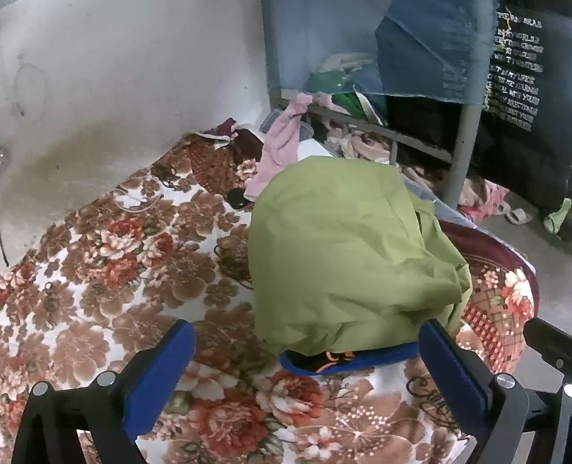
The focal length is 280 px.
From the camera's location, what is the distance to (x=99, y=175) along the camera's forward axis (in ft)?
2.906

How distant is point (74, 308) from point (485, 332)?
1.065 m

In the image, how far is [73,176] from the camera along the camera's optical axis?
813 mm

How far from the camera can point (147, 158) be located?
98.3cm

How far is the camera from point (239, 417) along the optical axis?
1.356 feet

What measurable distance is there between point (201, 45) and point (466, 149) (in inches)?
38.44

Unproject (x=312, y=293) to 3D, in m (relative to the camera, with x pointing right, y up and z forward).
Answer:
(0.028, -0.065, 0.288)

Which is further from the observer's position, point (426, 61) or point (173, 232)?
point (173, 232)

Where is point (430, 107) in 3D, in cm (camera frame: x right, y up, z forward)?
(38.2, 34.5, 61.8)

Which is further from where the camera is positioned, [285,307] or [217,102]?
[217,102]

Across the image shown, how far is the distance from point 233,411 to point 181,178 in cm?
82.1

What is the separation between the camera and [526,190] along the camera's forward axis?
0.511 metres

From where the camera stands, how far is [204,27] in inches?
32.07

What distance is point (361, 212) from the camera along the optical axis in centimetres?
40.4

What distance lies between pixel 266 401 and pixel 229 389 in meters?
0.078

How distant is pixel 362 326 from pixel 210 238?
0.587m

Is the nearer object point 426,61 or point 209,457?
point 209,457

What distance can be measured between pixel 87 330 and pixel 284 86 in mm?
1200

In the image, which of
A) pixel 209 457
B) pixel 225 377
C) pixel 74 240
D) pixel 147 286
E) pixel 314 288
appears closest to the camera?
pixel 314 288

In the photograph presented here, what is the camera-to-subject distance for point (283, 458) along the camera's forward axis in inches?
13.49

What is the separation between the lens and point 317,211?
406 mm

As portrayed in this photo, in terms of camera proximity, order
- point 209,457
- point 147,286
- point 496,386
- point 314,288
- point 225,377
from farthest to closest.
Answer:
point 147,286
point 225,377
point 209,457
point 314,288
point 496,386

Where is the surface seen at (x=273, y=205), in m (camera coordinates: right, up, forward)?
(-0.020, 0.042, 0.436)
